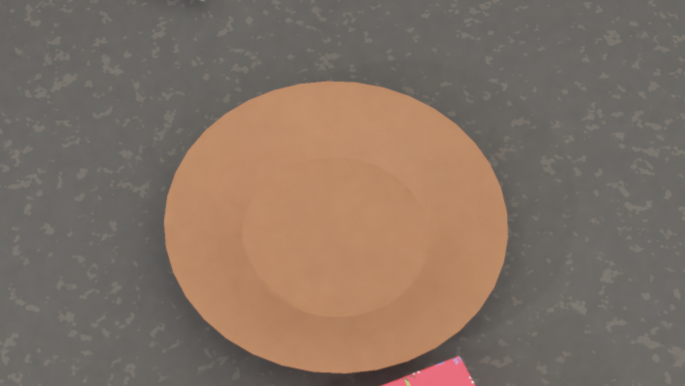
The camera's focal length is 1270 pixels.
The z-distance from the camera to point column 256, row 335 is 497 millimeters.
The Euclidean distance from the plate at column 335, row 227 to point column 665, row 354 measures 145 millimeters.
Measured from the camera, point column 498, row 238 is 522 millimeters away.
